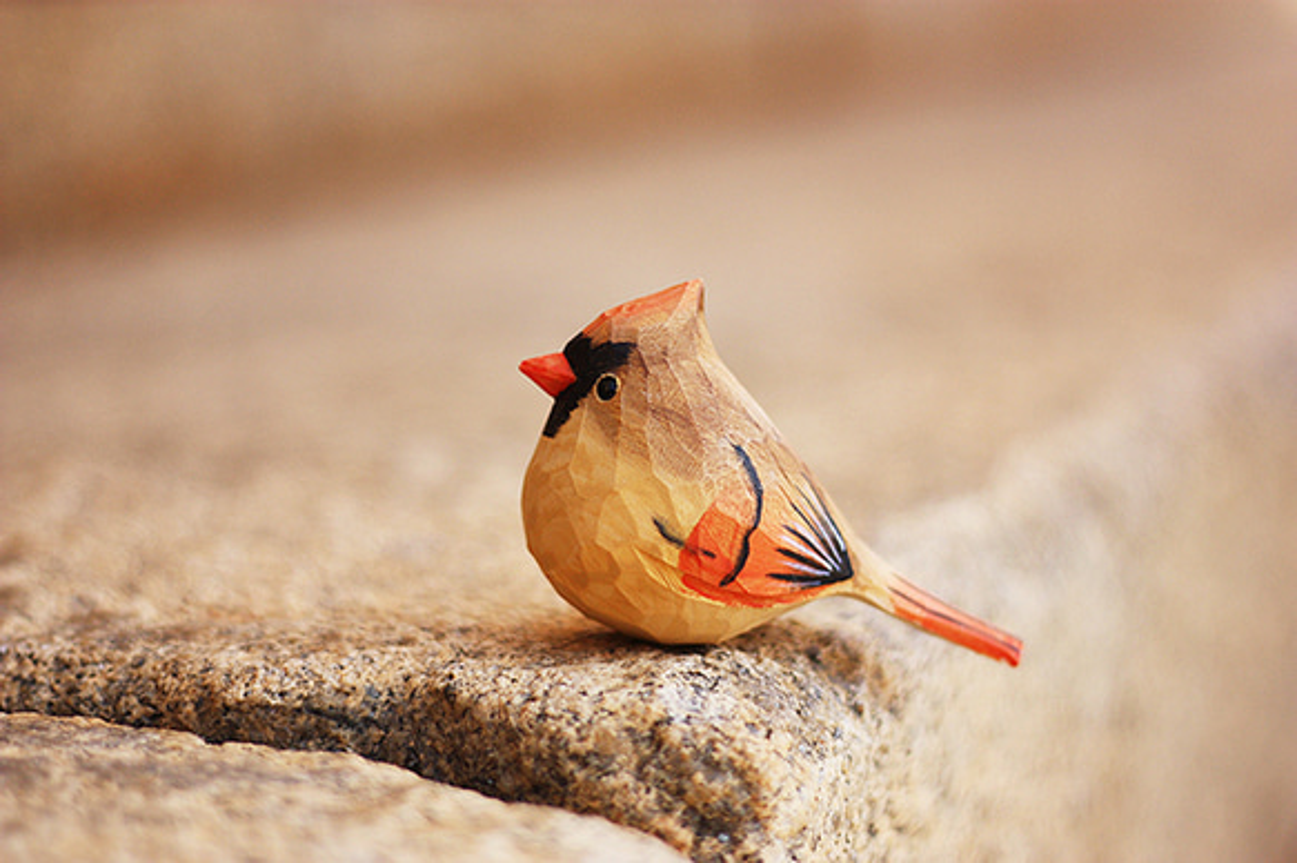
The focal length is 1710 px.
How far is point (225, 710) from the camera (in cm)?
22.9
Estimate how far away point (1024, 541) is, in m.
0.30
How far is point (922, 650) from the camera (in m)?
0.25
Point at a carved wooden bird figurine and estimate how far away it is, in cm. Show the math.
Location: (690, 494)
Edge pixels: (521, 365), (1015, 663)
Span in the image = √((1015 - 521)² + (663 - 365)²) = 577 px
Actual span ≈ 7.3 cm
Distance = focal length × actual span / span in the image = 1710 × 7.3 / 577 = 21.6 cm
